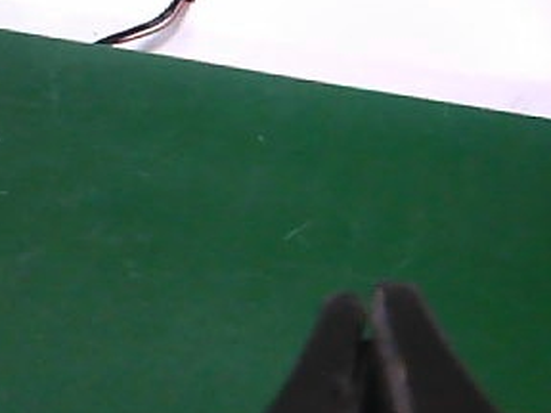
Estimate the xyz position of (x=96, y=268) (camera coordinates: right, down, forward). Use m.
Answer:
(-0.058, 0.020, 0.319)

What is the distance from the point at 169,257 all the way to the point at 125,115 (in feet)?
0.203

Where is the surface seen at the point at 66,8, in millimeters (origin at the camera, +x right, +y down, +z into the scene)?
(-104, -99, 474)

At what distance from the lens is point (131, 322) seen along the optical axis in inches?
12.12

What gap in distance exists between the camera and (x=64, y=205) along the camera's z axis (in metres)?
0.332

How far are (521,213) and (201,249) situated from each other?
0.353ft

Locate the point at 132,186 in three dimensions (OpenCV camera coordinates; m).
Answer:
(-0.049, -0.007, 0.334)

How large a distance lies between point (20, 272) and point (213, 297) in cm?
6.4

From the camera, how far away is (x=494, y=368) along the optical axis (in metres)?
0.289

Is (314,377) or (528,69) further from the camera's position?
(528,69)

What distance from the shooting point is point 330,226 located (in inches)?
12.53

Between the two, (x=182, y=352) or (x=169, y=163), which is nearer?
(x=182, y=352)

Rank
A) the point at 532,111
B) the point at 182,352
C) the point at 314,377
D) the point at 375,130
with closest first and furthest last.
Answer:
the point at 314,377 < the point at 182,352 < the point at 375,130 < the point at 532,111

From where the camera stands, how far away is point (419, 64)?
43.9 cm

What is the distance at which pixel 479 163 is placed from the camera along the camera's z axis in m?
0.325

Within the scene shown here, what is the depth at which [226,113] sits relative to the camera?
346mm

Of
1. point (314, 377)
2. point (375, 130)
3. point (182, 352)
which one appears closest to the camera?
point (314, 377)

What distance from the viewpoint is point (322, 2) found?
46.4cm

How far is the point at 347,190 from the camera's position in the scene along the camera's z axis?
0.325 meters

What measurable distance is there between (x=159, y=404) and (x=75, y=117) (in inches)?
4.50

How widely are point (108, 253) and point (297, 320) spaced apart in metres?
0.068

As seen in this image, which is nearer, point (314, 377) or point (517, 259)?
point (314, 377)

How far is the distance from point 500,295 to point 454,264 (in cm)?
1.8
